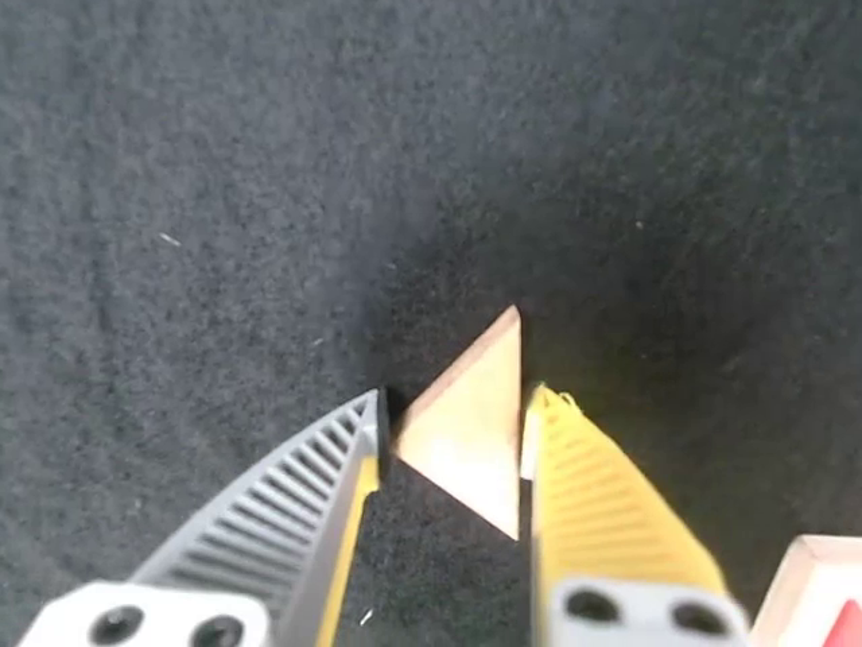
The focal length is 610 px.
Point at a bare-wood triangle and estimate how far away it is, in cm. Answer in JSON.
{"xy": [472, 433], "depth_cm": 11.9}
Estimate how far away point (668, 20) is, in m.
0.096
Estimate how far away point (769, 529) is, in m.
0.134
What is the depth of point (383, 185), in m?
0.107
